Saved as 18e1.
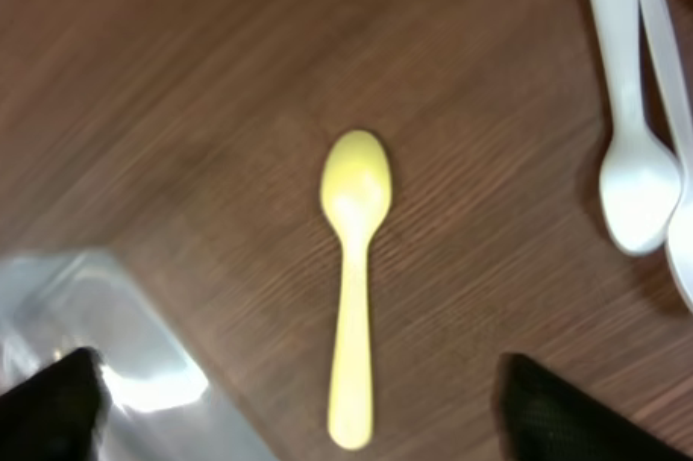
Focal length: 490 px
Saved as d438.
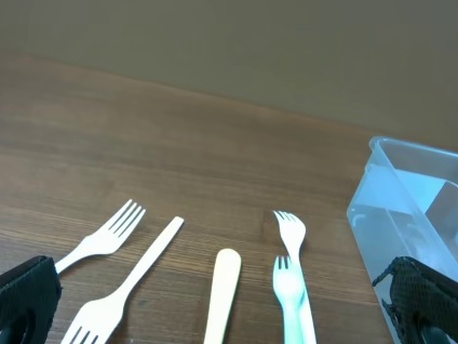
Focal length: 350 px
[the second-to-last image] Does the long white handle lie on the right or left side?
right
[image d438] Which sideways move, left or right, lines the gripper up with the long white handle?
left
